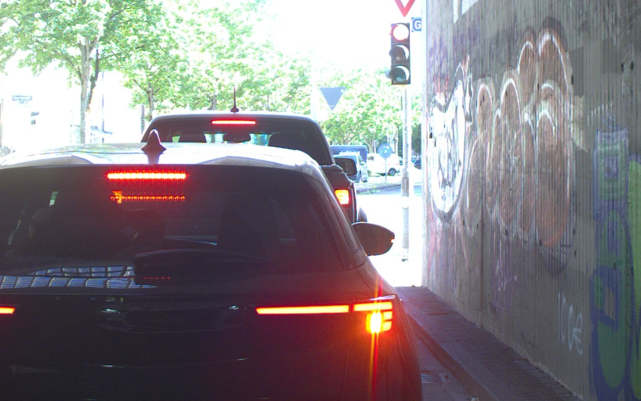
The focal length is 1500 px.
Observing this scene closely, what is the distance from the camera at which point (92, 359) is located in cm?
423

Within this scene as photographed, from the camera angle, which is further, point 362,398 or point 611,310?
point 611,310

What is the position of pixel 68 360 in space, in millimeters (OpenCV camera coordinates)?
(-717, 452, 4255)

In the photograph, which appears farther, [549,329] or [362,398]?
[549,329]

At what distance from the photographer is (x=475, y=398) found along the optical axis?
9498mm

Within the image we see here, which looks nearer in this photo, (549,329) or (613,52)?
(613,52)

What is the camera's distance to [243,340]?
428cm

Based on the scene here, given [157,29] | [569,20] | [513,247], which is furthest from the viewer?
[157,29]

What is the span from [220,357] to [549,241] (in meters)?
5.89

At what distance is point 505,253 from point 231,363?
734 centimetres

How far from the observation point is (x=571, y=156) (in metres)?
9.06

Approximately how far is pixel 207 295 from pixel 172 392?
295 mm

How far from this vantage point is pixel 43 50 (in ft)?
196

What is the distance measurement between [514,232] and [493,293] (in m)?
1.08

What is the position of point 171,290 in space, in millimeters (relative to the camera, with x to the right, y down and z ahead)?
(-435, 261, 4382)

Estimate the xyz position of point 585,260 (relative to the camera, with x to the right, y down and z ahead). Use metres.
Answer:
(1.52, 0.35, 8.66)

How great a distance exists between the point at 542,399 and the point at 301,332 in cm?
465

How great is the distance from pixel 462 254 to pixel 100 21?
41.6 meters

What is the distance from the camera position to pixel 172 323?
4240 millimetres

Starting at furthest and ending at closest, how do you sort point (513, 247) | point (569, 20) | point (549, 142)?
point (513, 247) > point (549, 142) > point (569, 20)

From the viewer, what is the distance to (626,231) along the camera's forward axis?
7.68m

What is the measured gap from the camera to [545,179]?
9.90 metres

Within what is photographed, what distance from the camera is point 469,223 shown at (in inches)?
528
